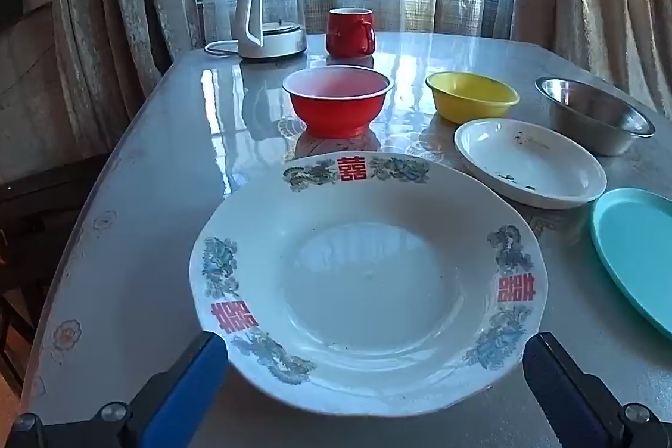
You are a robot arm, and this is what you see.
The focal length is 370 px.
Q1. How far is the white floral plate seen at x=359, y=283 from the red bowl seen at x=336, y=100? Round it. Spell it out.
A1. nineteen centimetres

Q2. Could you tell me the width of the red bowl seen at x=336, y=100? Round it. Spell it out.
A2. nine centimetres

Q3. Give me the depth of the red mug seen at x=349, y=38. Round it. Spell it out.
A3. fifty-eight centimetres

